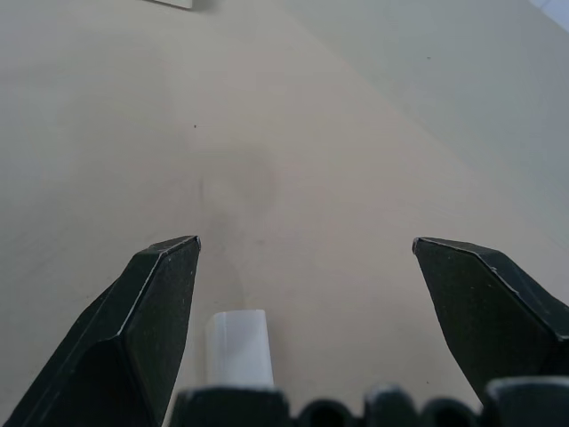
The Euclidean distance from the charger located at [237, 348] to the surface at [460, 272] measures 0.085 metres.
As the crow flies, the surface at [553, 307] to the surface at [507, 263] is 0.012 metres.
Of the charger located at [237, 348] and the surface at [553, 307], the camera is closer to the surface at [553, 307].
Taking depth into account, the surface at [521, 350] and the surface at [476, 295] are 0.013 metres apart.
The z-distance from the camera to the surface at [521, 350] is 0.063 metres.
